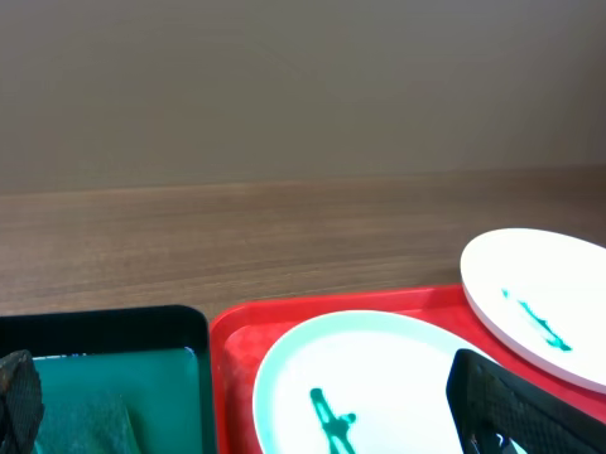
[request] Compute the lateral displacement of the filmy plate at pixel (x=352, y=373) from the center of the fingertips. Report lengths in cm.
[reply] right 8.0
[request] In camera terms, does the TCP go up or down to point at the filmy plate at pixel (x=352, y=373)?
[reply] down
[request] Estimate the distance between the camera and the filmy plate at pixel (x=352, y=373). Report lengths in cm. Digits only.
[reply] 30.5
